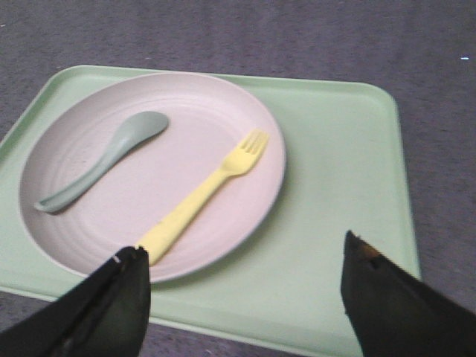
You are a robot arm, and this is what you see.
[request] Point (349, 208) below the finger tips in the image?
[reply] No.
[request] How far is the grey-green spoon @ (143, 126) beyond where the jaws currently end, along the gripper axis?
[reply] About 0.253m, forward only.
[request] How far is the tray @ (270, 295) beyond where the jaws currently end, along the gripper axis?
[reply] About 0.115m, forward only.
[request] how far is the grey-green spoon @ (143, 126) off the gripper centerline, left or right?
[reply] I'd say 0.096m left.
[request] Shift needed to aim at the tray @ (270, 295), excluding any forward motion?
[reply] Approximately 0.021m right and 0.104m down.
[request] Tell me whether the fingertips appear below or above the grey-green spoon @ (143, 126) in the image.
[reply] The fingertips appear below the grey-green spoon @ (143, 126) in the image.
